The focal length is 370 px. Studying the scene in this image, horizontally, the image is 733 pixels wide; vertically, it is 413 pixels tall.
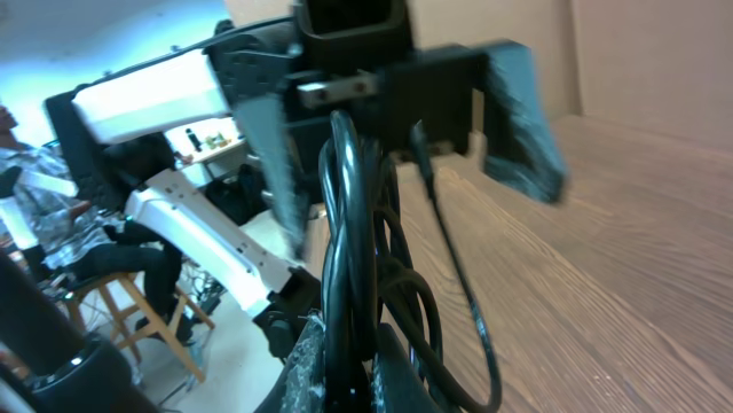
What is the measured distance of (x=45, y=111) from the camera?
1.164 feet

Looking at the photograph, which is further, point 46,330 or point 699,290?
point 699,290

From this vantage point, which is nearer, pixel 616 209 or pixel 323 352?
pixel 323 352

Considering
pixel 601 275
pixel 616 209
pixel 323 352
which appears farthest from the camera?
pixel 616 209

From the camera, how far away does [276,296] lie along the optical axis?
0.42 m

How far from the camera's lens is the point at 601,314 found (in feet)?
1.49

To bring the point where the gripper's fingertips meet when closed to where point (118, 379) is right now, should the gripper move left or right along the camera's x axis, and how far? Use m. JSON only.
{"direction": "left", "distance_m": 0.118}

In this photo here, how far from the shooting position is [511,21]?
92.9cm

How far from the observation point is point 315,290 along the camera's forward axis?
46.8cm

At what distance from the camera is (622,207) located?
2.014 feet

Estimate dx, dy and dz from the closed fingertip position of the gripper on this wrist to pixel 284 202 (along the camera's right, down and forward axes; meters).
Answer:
(-0.028, -0.036, 0.041)

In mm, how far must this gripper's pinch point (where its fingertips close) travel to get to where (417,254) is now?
619

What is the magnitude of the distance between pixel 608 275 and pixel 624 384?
0.550ft

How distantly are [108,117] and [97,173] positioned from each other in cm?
6.5

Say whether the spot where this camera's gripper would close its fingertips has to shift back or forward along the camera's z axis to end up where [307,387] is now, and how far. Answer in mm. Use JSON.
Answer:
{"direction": "back", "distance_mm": 33}

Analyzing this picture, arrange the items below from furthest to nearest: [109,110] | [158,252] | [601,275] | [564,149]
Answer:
[158,252], [564,149], [601,275], [109,110]

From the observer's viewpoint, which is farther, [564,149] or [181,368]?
[181,368]

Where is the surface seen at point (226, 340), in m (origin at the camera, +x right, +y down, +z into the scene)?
(-0.744, 0.734, 2.009)

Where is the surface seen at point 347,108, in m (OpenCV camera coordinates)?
(-0.008, -0.050, 0.196)

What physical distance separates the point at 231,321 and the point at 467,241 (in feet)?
6.07

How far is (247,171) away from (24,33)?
88.28 inches

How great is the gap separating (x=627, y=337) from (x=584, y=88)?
29.19 inches

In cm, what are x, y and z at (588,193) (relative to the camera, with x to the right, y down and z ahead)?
(41.3, -2.1, 68.0)

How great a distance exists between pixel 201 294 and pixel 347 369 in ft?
8.72

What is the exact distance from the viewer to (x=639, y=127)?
0.82m

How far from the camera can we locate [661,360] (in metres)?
0.38

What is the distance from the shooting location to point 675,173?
2.103 ft
